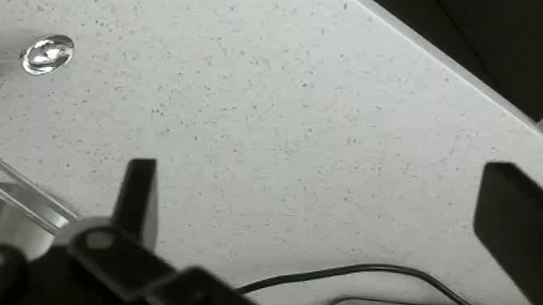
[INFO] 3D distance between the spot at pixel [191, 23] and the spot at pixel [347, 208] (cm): 22.9
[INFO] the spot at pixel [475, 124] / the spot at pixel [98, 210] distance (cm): 33.8
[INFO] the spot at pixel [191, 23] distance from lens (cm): 43.8
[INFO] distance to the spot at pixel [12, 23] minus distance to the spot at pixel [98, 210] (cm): -11.8
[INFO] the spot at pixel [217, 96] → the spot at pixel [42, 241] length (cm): 20.0
